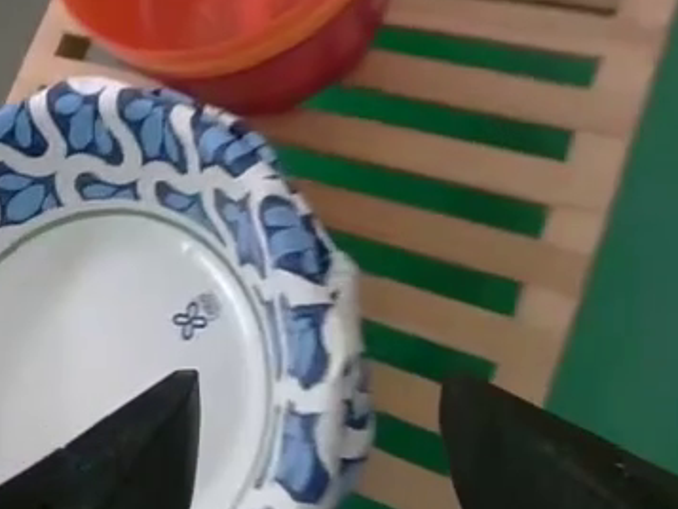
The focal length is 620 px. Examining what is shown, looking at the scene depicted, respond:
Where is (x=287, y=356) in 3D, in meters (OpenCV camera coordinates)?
(-0.014, 0.026, 0.159)

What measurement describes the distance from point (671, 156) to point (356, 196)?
10.7 cm

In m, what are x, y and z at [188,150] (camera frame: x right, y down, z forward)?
(-0.046, -0.031, 0.185)

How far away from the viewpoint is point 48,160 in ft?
0.657

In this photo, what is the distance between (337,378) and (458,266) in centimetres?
7.4

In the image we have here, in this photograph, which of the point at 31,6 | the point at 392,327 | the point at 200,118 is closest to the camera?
the point at 200,118

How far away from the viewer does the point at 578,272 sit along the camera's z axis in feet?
0.656

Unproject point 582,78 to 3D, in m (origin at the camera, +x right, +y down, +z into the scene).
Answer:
(0.081, -0.059, 0.222)

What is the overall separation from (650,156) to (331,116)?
0.361 ft

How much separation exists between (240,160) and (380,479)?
0.109 metres

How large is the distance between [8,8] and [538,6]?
182.7cm

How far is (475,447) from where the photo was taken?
0.306 ft

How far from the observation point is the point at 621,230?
0.218 m

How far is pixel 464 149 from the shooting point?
0.218m

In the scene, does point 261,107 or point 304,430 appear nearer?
point 304,430

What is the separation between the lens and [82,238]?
209 mm

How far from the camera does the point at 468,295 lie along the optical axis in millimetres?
209

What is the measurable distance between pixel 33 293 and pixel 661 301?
21.5cm

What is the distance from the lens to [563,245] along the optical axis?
0.667 ft

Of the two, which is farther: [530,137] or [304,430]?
[530,137]

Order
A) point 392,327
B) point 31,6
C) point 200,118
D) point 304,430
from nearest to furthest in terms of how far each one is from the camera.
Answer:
point 304,430
point 200,118
point 392,327
point 31,6

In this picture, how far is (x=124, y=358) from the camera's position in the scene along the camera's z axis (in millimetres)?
200

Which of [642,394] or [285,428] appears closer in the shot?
[285,428]
